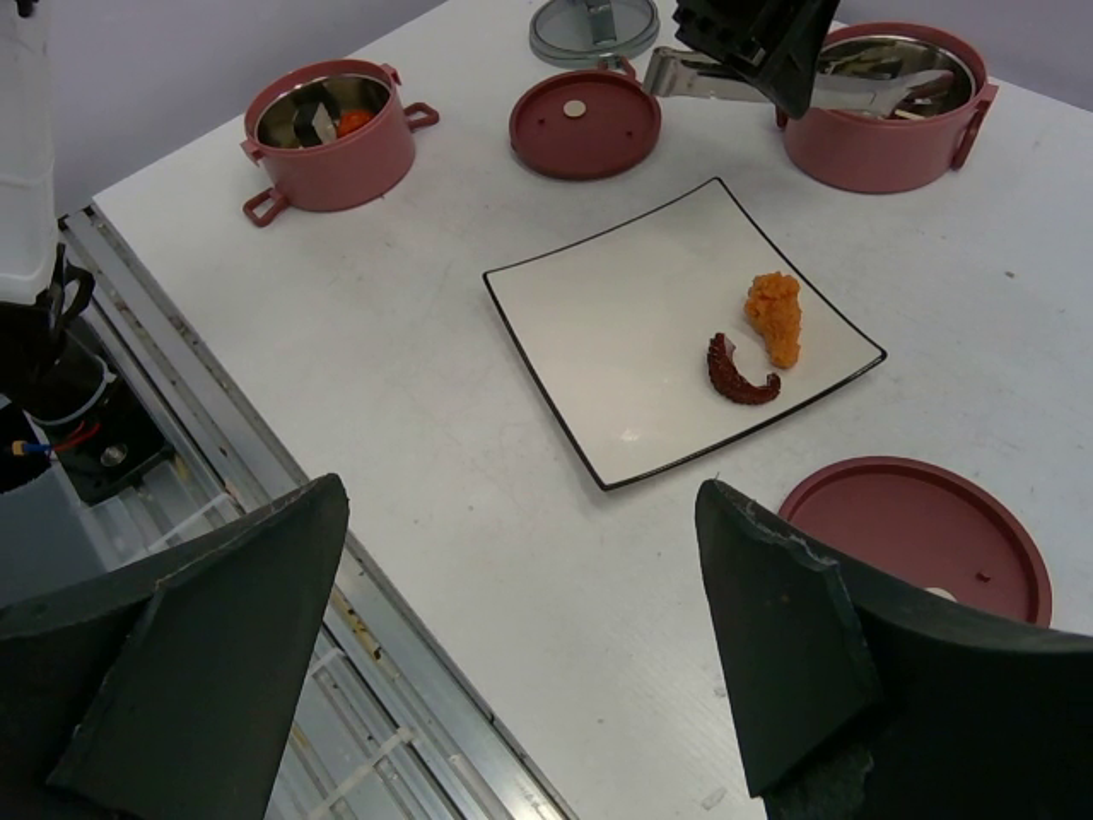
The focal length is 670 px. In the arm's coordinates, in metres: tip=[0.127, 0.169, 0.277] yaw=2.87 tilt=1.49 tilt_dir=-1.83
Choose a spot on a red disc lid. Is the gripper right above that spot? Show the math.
Red disc lid: at (905, 516)
Going straight down, the gripper lands at: (596, 724)
Offset right in the image ≈ 0.192 m
Offset up in the image ≈ 0.111 m
Image right, in the arm's axes = (cos(yaw), sin(yaw)) = (cos(2.87), sin(2.87)) = (-0.963, 0.268)
Image up, in the arm's axes = (-sin(yaw), cos(yaw)) = (-0.268, -0.963)
Move = offset right * image right + offset up * image up = 0.192 * (-0.963, 0.268) + 0.111 * (-0.268, -0.963) = (-0.215, -0.055) m
Goal = tip + move = (0.127, 0.169) + (-0.215, -0.055) = (-0.088, 0.114) m
Length of the move = sqrt((-0.215)^2 + (-0.055)^2) = 0.222 m
Lined up (within 0.02 m)? 0.222 >= 0.02, so no
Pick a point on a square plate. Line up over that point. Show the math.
Square plate: at (612, 316)
Going straight down, the gripper lands at: (596, 724)
Offset right in the image ≈ 0.023 m
Offset up in the image ≈ 0.282 m
Image right, in the arm's axes = (cos(yaw), sin(yaw)) = (cos(2.87), sin(2.87)) = (-0.963, 0.268)
Image up, in the arm's axes = (-sin(yaw), cos(yaw)) = (-0.268, -0.963)
Move = offset right * image right + offset up * image up = 0.023 * (-0.963, 0.268) + 0.282 * (-0.268, -0.963) = (-0.098, -0.265) m
Goal = tip + move = (0.127, 0.169) + (-0.098, -0.265) = (0.029, -0.096) m
Length of the move = sqrt((-0.098)^2 + (-0.265)^2) = 0.283 m
Lined up already (within 0.02 m)? 0.283 >= 0.02, so no
